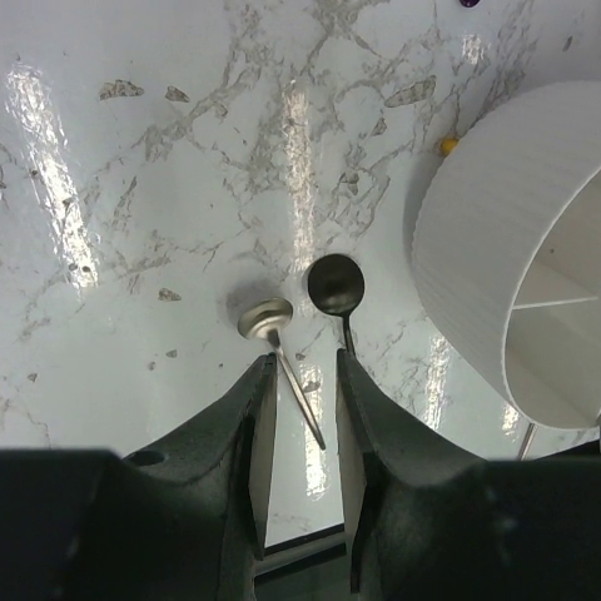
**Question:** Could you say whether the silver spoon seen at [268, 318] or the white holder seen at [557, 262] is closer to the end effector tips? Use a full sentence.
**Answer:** Between the silver spoon seen at [268, 318] and the white holder seen at [557, 262], my fingertips are closest to the silver spoon.

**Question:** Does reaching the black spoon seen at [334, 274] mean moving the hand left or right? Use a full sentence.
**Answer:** Relative to my fingers, the black spoon seen at [334, 274] is on my right.

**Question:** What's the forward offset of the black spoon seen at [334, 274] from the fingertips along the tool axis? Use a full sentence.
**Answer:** The black spoon seen at [334, 274] lies ahead of the gripper tips, along the gripper axis, by 3.6 inches.

